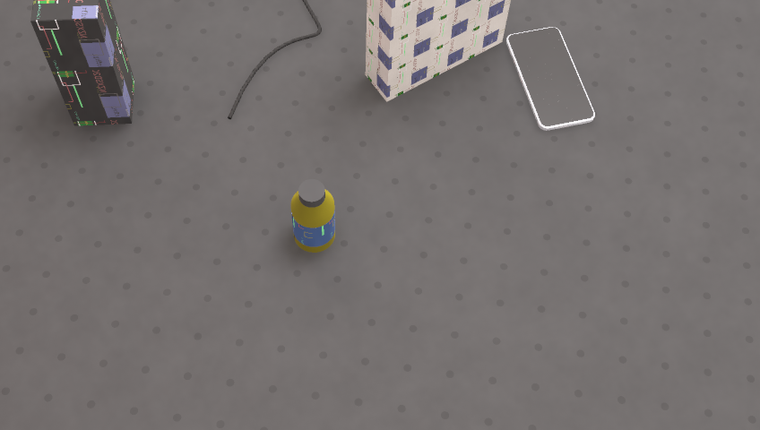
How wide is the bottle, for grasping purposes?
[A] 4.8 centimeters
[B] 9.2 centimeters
[A]
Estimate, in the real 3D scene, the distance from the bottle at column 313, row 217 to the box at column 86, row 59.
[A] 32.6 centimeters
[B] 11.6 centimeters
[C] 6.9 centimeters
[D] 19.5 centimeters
[A]
